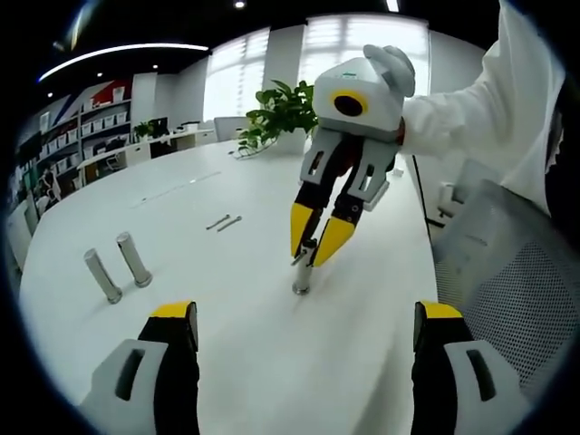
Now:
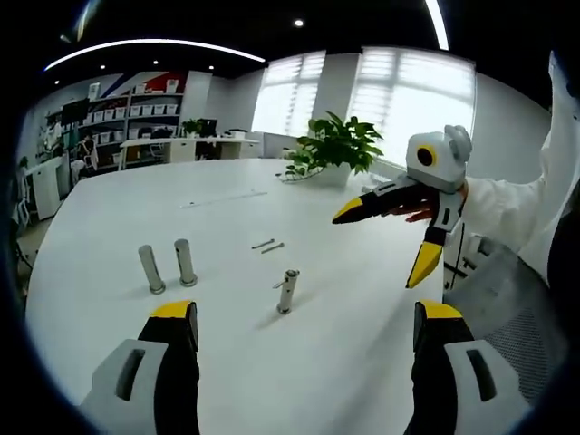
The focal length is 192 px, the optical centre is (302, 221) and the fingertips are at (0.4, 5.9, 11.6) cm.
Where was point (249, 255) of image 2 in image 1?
[204, 236]
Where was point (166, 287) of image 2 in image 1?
[122, 293]
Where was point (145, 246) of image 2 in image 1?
[89, 252]
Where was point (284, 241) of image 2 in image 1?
[241, 214]
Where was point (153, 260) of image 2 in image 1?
[101, 266]
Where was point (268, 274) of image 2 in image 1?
[226, 250]
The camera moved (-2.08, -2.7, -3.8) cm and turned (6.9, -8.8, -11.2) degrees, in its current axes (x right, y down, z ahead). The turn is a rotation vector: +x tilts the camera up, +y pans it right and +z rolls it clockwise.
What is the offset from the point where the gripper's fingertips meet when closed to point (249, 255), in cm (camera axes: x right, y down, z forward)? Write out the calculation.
Match in image 1: (204, 236)
Lens distortion: too large to triangulate
Estimated depth ≈ 31.4 cm
Right of the camera ≈ -8.9 cm
Down from the camera ≈ 5.7 cm
From the fingertips = (right, down, depth) - fingertips = (-8.9, 5.7, 31.4) - (0.4, 5.9, 11.6) = (-9.3, -0.2, 19.8) cm
If I closed now, would that point be between the fingertips? no
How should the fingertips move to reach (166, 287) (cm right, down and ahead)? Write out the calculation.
Match in image 1: (122, 293)
Lens distortion: too large to triangulate
Estimated depth ≈ 20.0 cm
Right of the camera ≈ -18.4 cm
Down from the camera ≈ 9.0 cm
From the fingertips = (right, down, depth) - fingertips = (-18.4, 9.0, 20.0) - (0.4, 5.9, 11.6) = (-18.8, 3.1, 8.4) cm
If I closed now, would that point be between the fingertips? no
